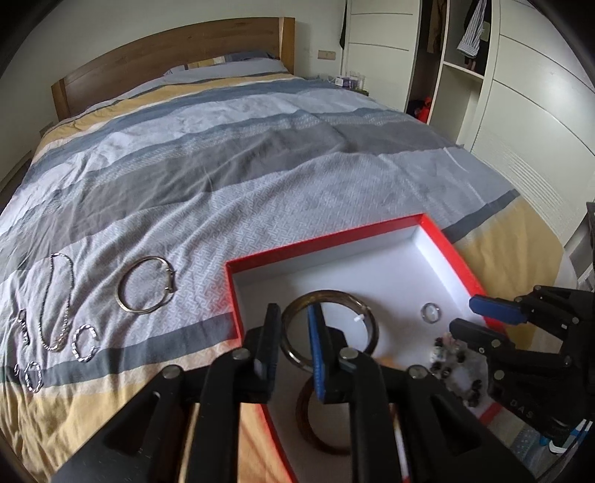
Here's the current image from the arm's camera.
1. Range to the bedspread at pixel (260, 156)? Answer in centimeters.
Somewhere near 33.4 cm.
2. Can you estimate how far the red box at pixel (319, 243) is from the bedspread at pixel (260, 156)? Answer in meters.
Just about 0.215 m.
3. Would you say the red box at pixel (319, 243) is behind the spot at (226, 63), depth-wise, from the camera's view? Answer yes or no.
no
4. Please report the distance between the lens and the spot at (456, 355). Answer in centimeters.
The camera is 15.0 cm from the spot at (456, 355).
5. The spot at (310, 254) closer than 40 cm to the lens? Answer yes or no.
yes
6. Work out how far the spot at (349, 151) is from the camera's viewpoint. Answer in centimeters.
I'd say 34.5 cm.
